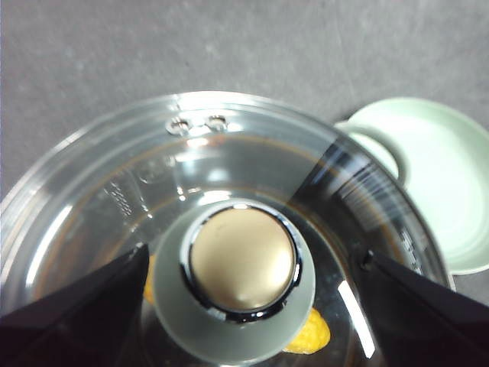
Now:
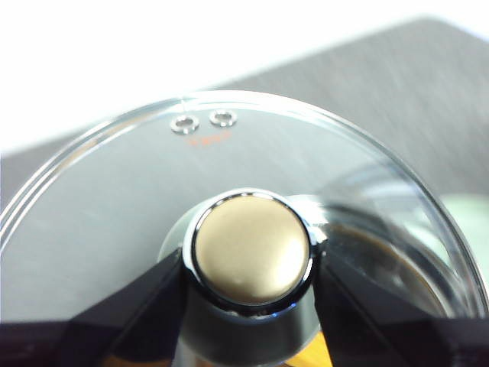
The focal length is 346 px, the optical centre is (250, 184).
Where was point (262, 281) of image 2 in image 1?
moved
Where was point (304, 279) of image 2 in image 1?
moved
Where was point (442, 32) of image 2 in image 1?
out of view
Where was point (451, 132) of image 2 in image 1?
[385, 11]
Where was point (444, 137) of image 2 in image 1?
[377, 16]
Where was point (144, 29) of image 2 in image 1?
out of view
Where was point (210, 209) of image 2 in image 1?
moved
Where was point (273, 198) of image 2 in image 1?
moved
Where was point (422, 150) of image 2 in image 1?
[352, 32]
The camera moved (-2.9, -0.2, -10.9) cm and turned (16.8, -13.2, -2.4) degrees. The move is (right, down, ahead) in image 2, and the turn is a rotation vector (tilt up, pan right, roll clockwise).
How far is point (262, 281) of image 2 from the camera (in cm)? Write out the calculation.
Match in image 1: it moved, so can't triangulate
Estimated depth ≈ 10.1 cm
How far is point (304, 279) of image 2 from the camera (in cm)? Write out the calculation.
Match in image 1: it moved, so can't triangulate
Estimated depth ≈ 10.4 cm
